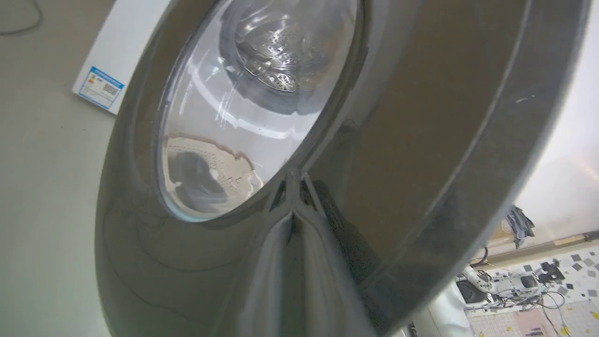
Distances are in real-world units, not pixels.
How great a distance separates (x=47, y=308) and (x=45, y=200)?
0.641 feet

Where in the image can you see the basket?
(224, 164)

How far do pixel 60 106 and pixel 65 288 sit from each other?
0.380 m

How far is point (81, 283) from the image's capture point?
41.4 centimetres

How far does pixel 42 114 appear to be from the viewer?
458 mm

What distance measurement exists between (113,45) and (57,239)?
394mm

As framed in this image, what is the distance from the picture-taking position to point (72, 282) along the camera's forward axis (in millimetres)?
405

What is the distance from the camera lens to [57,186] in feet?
1.442

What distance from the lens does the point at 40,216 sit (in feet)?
1.320

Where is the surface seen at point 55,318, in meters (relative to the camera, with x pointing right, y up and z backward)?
(-0.419, -0.273, -0.367)

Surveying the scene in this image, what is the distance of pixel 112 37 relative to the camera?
437mm

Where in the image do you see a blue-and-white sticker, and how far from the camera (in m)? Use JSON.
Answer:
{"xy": [100, 88], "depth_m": 0.524}

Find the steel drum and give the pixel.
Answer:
(269, 56)

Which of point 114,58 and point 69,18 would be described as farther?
point 69,18

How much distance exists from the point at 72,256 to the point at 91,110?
0.334m

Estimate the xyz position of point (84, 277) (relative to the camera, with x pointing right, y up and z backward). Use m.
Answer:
(-0.406, -0.222, -0.420)

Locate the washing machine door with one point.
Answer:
[420,140]

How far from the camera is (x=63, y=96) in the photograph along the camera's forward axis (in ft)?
1.643

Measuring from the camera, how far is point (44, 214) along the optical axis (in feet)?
1.342
